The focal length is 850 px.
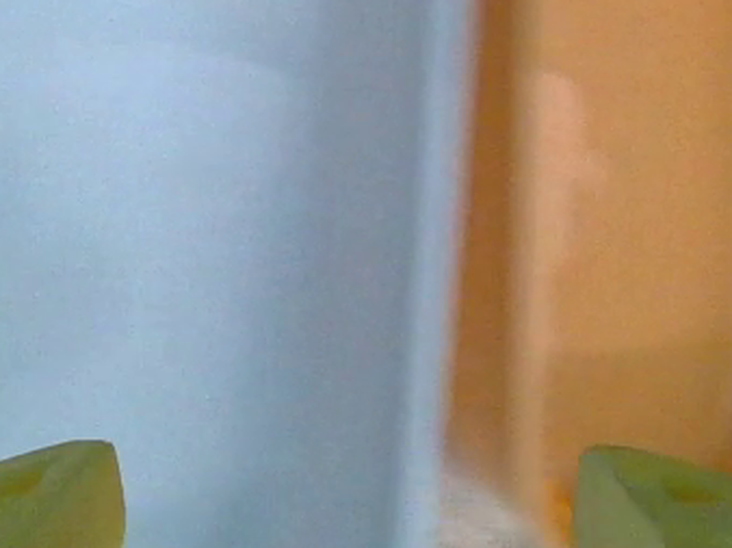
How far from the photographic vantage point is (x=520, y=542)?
30.0 centimetres

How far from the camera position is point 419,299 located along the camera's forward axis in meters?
0.218

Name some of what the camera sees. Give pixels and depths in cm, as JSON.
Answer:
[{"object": "orange tray", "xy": [704, 157], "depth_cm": 31.4}, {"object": "white tray", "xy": [79, 92], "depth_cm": 21.9}]

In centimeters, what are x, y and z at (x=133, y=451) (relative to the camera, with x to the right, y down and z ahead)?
(-6.4, 4.9, 23.7)

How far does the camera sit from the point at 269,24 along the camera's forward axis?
9.36 inches

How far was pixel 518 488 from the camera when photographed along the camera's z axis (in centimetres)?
21.9

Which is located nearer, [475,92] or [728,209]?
[475,92]

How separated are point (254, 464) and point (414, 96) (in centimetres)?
11.6

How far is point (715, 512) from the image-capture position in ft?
0.251

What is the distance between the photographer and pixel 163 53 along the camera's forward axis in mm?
227

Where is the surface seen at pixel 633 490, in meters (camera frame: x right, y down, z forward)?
(0.024, 0.020, 0.081)

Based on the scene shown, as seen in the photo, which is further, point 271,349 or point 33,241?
point 271,349

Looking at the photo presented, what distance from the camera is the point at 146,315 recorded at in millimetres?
234

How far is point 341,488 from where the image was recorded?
24.7 centimetres

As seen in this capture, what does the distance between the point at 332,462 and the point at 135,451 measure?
5.7 cm

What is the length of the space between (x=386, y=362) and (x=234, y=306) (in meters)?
0.047

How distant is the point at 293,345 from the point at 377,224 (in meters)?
0.045

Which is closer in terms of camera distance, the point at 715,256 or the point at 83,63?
the point at 83,63
